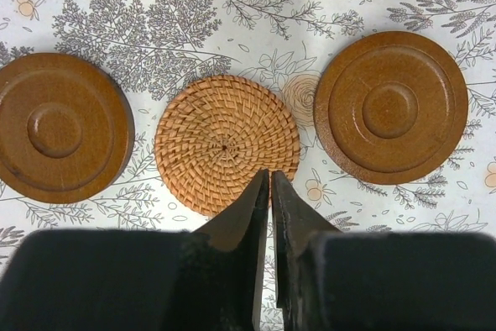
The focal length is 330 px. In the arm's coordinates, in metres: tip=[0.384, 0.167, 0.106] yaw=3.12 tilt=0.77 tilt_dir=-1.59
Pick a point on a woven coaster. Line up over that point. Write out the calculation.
Woven coaster: at (227, 128)
Where the gripper would land: (271, 149)
Error right in the picture ~ -0.032 m
Error up in the picture ~ 0.015 m
Picture right, in the arm's axes = (cos(yaw), sin(yaw)) = (cos(3.12), sin(3.12)) = (-1.000, 0.022)
Picture up, in the arm's axes = (-sin(yaw), cos(yaw)) = (-0.022, -1.000)
Move = error right * picture right + error up * picture up = -0.032 * (-1.000, 0.022) + 0.015 * (-0.022, -1.000) = (0.032, -0.016) m
Target = tip + move = (0.384, 0.167) + (0.032, -0.016) = (0.416, 0.151) m
Distance to move = sqrt(0.032**2 + (-0.016)**2) = 0.036 m
Lined up already (within 0.02 m)? 0.036 >= 0.02, so no
